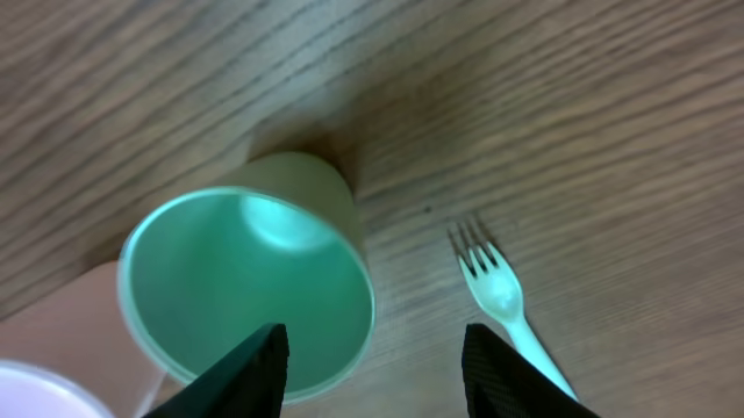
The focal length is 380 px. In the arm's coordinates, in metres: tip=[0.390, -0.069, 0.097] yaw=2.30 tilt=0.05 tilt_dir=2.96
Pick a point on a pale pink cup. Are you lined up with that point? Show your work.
Pale pink cup: at (65, 336)
Where the gripper would land: (361, 199)
Gap right in the picture ≈ -0.110 m
Gap up in the picture ≈ -0.029 m
Picture right, in the arm's axes = (cos(yaw), sin(yaw)) = (cos(2.30), sin(2.30)) = (-0.666, 0.746)
Picture up, in the arm's axes = (-sin(yaw), cos(yaw)) = (-0.746, -0.666)
Move = gap right × picture right + gap up × picture up = -0.110 × (-0.666, 0.746) + (-0.029) × (-0.746, -0.666) = (0.095, -0.063) m
New position = tip + move = (0.390, -0.069) + (0.095, -0.063) = (0.485, -0.132) m
Distance to move = √(0.095² + (-0.063)²) = 0.114 m
Lined up (within 0.02 m)? 0.114 ≥ 0.02, so no
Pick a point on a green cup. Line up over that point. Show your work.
Green cup: at (241, 257)
Where the gripper would land: (361, 199)
Gap right in the picture ≈ -0.056 m
Gap up in the picture ≈ -0.019 m
Picture right, in the arm's axes = (cos(yaw), sin(yaw)) = (cos(2.30), sin(2.30)) = (-0.666, 0.746)
Picture up, in the arm's axes = (-sin(yaw), cos(yaw)) = (-0.746, -0.666)
Move = gap right × picture right + gap up × picture up = -0.056 × (-0.666, 0.746) + (-0.019) × (-0.746, -0.666) = (0.051, -0.029) m
New position = tip + move = (0.390, -0.069) + (0.051, -0.029) = (0.441, -0.098) m
Distance to move = √(0.051² + (-0.029)²) = 0.059 m
Lined up already (within 0.02 m)? 0.059 ≥ 0.02, so no
